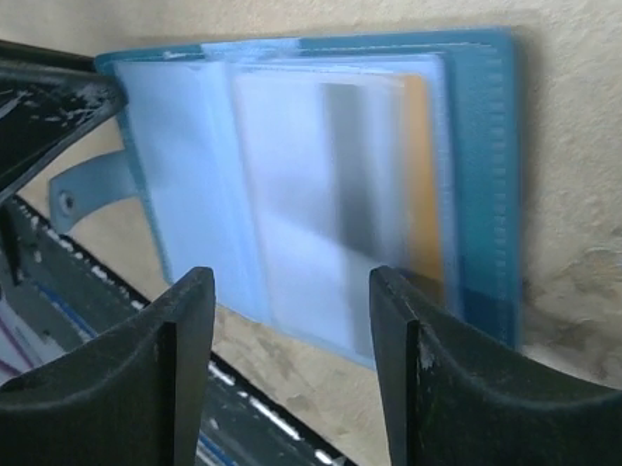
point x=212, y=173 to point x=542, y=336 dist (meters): 0.116
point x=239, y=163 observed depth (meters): 0.179
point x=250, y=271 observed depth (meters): 0.204
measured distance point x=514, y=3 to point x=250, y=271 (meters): 0.128
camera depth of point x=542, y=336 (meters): 0.138
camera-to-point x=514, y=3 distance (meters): 0.110
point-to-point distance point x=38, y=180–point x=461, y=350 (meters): 0.299
